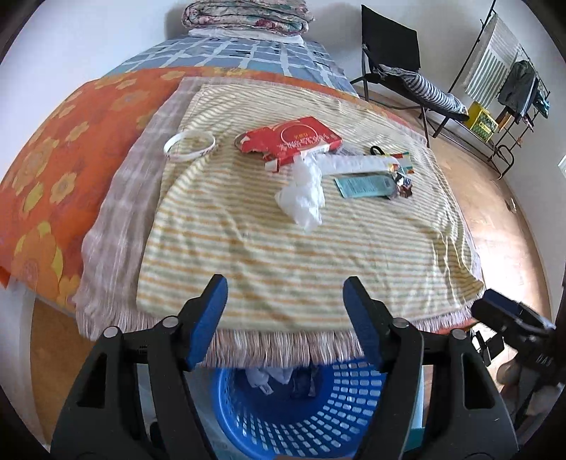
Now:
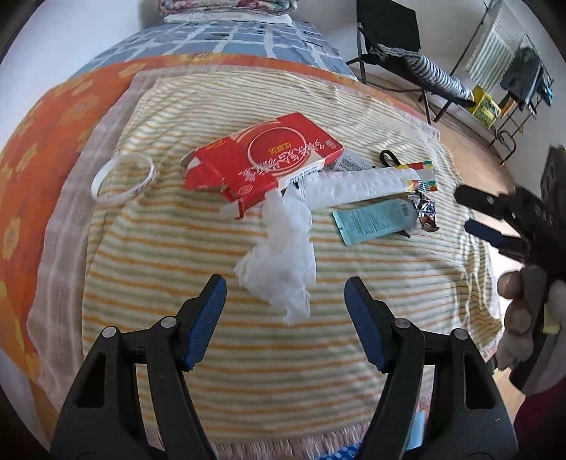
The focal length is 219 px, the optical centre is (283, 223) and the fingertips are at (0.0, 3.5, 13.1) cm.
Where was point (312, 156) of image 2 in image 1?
[321, 142]
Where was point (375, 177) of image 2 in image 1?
[365, 159]
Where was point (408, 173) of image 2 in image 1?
[390, 159]
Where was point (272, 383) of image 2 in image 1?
[294, 278]
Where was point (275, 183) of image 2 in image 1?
[299, 153]
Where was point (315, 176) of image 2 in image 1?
[323, 155]
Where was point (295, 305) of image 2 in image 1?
[312, 215]
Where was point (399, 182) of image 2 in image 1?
[382, 164]
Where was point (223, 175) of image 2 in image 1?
[266, 146]
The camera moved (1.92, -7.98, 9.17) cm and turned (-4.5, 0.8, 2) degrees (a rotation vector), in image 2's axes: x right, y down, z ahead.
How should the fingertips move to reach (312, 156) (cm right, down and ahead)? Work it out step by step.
In image 1: (321, 142)
Lens distortion: too large to triangulate
Depth by eye ≈ 20.1 cm
Right of the camera ≈ 2.7 cm
Down from the camera ≈ -6.4 cm
Offset = (right, down, depth) - fingertips = (2.7, -6.4, 20.1) - (0.0, 3.5, 13.1) = (2.7, -9.9, 7.0) cm
Is that point where the fingertips would close? no
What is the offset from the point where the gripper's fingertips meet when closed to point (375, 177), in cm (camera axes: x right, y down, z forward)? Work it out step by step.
In image 1: (365, 159)
Lens distortion: too large to triangulate
Depth by eye ≈ 22.1 cm
Right of the camera ≈ 10.1 cm
Down from the camera ≈ -5.0 cm
Offset = (right, down, depth) - fingertips = (10.1, -5.0, 22.1) - (0.0, 3.5, 13.1) = (10.1, -8.5, 9.0) cm
Is that point where the fingertips would close? no
